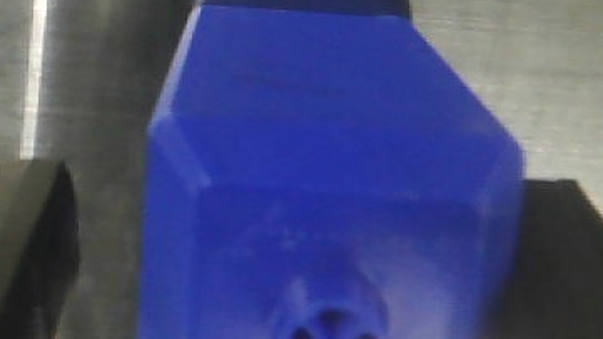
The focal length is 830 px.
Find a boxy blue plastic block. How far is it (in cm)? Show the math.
Position in the image: (331, 214)
Opposite edges: (146, 225), (513, 245)
Apparent size = sqrt((513 - 146)^2 + (245 - 225)^2) = 368 px
Real size ≈ 4.2 cm
Depth = focal length * real size / apparent size = 830 * 4.2 / 368 = 9.5 cm
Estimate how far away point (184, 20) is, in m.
0.15
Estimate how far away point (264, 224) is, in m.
0.09
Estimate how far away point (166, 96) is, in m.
0.10
